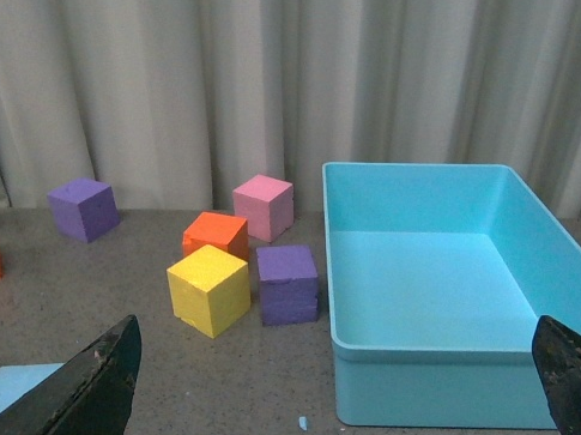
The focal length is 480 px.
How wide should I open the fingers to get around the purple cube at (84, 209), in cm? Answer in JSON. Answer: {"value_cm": 8.3}
